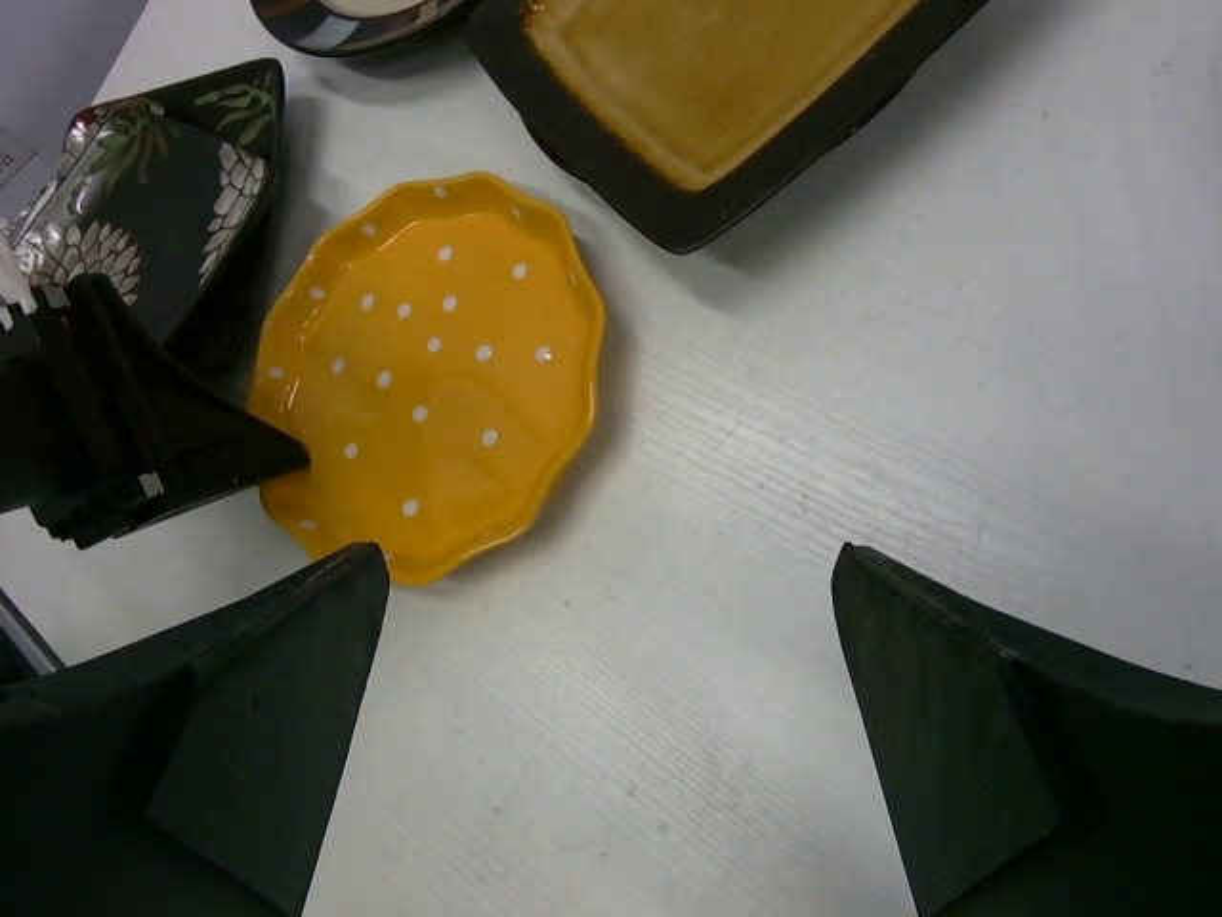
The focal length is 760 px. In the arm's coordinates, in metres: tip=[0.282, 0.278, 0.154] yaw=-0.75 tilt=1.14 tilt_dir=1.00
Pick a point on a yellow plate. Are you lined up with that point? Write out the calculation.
Yellow plate: at (430, 344)
Where the gripper would land if lowered vertically: (758, 602)
Error right in the picture: about -0.147 m
Error up in the picture: about 0.124 m
Picture right, in the arm's axes = (cos(yaw), sin(yaw)) = (cos(-0.75), sin(-0.75)) = (0.732, -0.682)
Picture up, in the arm's axes = (-sin(yaw), cos(yaw)) = (0.682, 0.732)
Move = error right * picture right + error up * picture up = -0.147 * (0.732, -0.682) + 0.124 * (0.682, 0.732) = (-0.023, 0.191) m
Target = tip + move = (0.282, 0.278) + (-0.023, 0.191) = (0.259, 0.469) m
Distance to move = sqrt((-0.023)^2 + 0.191^2) = 0.192 m
Lined up (within 0.02 m)? 0.192 >= 0.02, so no
